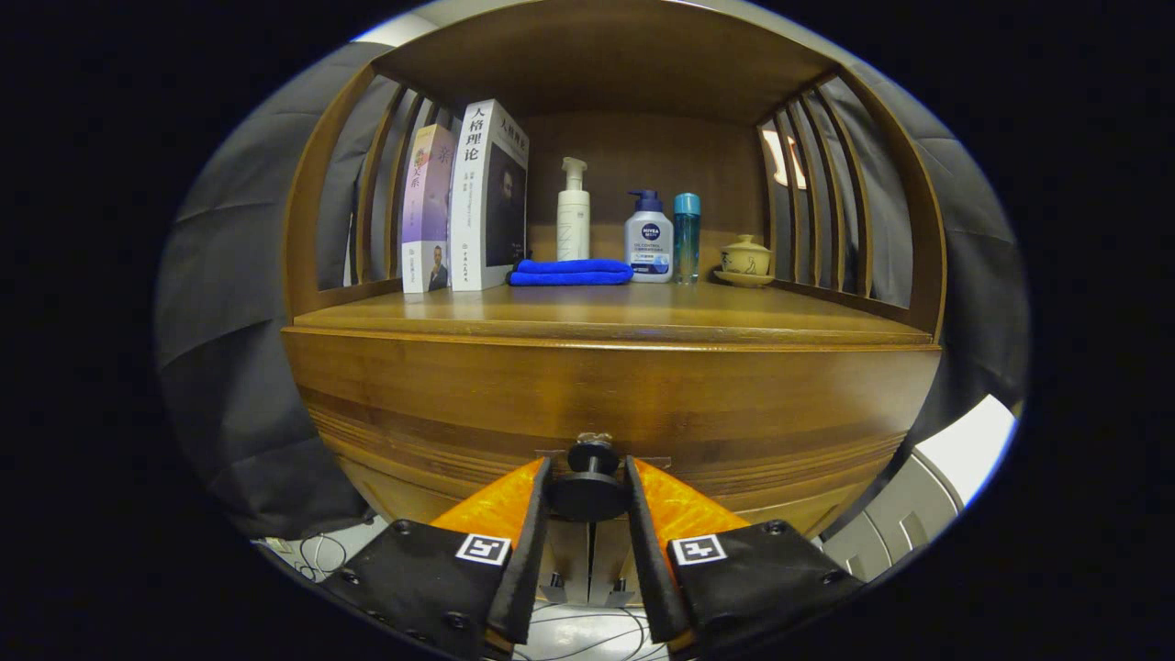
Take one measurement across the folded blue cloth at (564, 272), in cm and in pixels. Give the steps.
Actual span ≈ 13.4 cm
Edge pixels: (510, 273), (633, 271)
Apparent span = √((633 - 510)² + (273 - 271)²) = 123 px
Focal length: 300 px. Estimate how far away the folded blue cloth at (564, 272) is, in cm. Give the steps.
Distance = focal length · actual span / apparent span = 300 · 13.4 / 123 = 32.7 cm
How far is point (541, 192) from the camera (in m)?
0.432
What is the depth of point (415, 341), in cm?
13.8
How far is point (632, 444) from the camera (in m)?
0.139
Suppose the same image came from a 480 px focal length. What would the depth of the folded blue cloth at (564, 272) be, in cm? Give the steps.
Distance = focal length · actual span / apparent span = 480 · 13.4 / 123 = 52.3 cm
